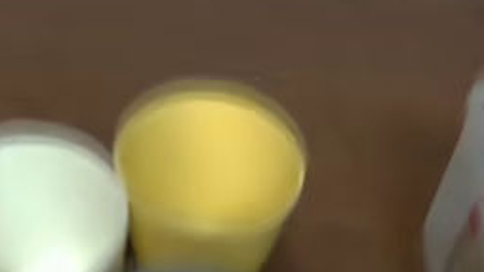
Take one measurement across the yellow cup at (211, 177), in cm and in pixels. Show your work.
True size ≈ 8.0 cm
Endpoints: (116, 164), (301, 190)
Apparent size = √((301 - 116)² + (190 - 164)²) = 187 px
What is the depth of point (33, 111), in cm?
37.7
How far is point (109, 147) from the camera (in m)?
0.367
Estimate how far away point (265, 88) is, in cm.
41.9
